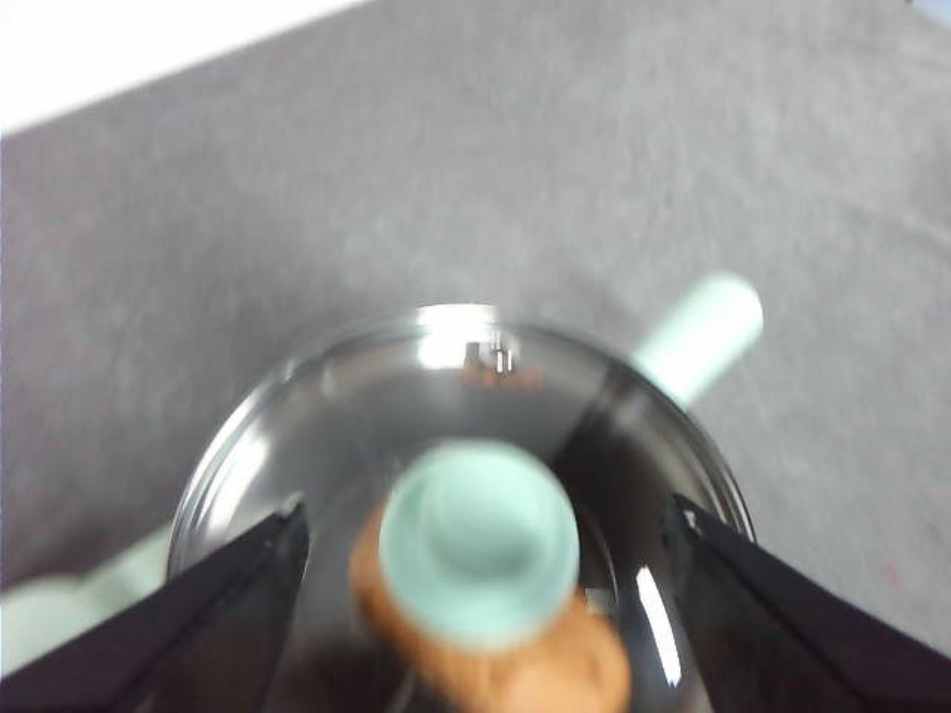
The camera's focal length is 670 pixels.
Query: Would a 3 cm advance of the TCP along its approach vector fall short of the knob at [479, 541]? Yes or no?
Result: No.
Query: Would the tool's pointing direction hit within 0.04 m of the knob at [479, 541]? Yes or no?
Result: Yes.
